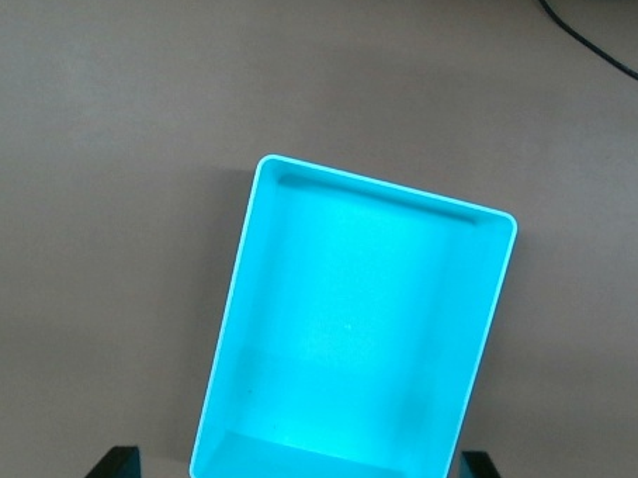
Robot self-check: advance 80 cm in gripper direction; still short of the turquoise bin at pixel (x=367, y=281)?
No

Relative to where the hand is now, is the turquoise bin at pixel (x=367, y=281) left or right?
With respect to the fingers, the turquoise bin at pixel (x=367, y=281) is located on the right.

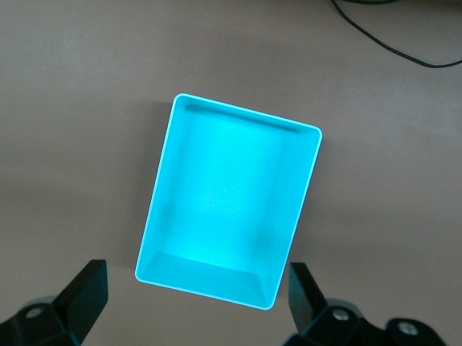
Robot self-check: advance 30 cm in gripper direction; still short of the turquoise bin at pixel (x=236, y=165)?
Yes

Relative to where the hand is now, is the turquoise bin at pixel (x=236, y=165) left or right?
With respect to the fingers, the turquoise bin at pixel (x=236, y=165) is located on the right.

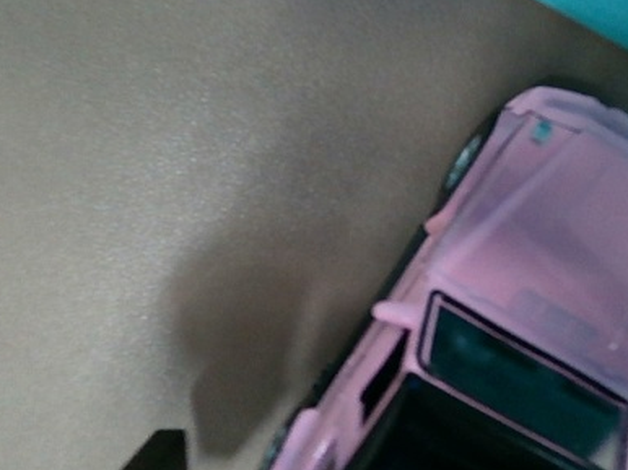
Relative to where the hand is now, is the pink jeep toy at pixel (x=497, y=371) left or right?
With respect to the fingers, the pink jeep toy at pixel (x=497, y=371) is located on the right.

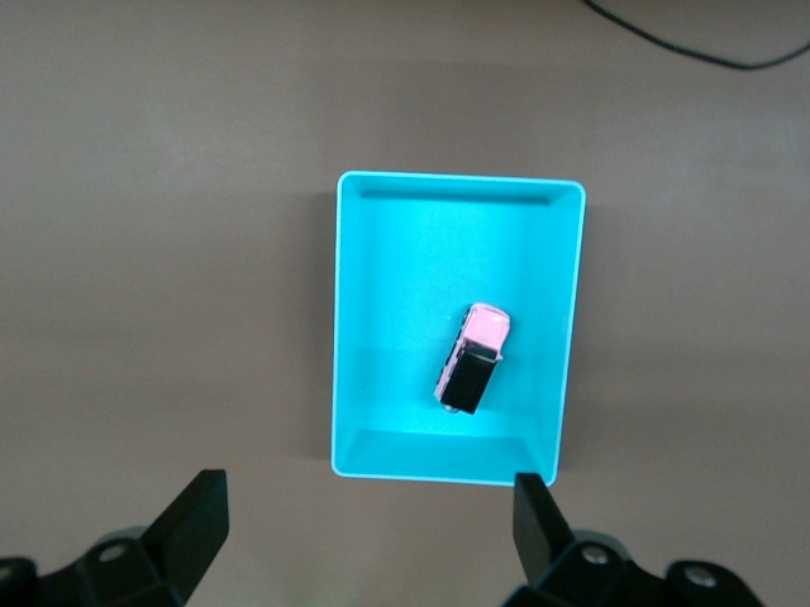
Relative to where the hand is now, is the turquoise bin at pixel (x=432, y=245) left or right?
With respect to the fingers, the turquoise bin at pixel (x=432, y=245) is located on the right.

